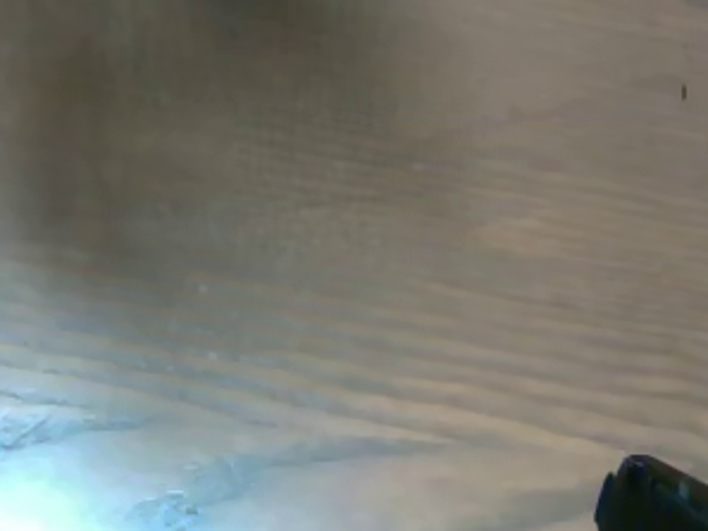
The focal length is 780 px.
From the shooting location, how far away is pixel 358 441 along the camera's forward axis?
28.0cm

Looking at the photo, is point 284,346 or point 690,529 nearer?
point 690,529

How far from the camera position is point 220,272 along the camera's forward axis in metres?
0.27

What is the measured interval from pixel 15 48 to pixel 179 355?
0.12m

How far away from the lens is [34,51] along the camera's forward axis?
9.73 inches

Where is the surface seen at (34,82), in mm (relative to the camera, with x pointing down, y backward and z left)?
(-62, -247, 108)

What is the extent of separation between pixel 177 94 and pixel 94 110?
29 millimetres

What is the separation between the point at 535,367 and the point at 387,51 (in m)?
0.13

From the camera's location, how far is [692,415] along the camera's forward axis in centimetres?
32.1

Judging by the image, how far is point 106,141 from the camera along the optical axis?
0.25 m

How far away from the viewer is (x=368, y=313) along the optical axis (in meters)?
0.28

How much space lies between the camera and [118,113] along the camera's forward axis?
0.838ft

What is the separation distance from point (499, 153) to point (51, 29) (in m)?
0.17

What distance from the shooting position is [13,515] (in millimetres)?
244

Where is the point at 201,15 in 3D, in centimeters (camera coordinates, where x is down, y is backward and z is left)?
(-8.8, -26.5, 5.4)

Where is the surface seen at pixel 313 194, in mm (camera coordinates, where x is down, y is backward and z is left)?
(-26, -276, 15)

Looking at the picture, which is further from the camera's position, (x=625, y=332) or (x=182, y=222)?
(x=625, y=332)

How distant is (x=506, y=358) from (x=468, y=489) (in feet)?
0.16

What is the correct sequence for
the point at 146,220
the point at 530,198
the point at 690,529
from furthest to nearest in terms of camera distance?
the point at 530,198, the point at 146,220, the point at 690,529

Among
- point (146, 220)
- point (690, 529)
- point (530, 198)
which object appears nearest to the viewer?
point (690, 529)

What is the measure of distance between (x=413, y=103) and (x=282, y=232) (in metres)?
0.07

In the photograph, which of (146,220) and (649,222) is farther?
(649,222)

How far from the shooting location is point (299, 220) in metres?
0.28
